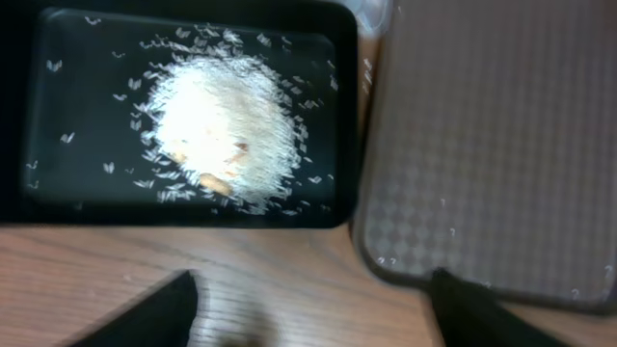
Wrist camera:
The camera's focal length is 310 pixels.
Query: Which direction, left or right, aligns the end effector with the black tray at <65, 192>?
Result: left
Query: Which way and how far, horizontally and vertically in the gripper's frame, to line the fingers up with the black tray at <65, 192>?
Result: left by 19.4 centimetres / down by 4.8 centimetres
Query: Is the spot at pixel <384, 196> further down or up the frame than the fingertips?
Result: up
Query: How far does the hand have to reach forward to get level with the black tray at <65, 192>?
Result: ~14.2 centimetres
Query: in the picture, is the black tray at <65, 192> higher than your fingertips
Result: yes
